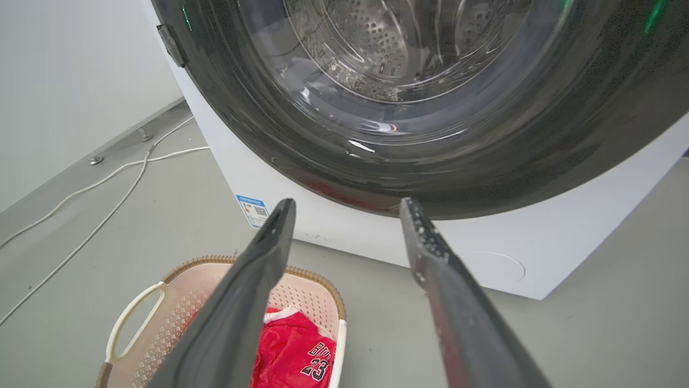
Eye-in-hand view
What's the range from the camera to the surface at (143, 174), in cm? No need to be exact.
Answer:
92 cm.
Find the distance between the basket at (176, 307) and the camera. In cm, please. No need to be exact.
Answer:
43 cm.
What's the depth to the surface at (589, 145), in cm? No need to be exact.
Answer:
21 cm.
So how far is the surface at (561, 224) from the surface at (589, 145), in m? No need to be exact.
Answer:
0.17 m.
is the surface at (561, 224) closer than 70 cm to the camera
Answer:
Yep.
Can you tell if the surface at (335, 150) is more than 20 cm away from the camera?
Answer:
Yep.
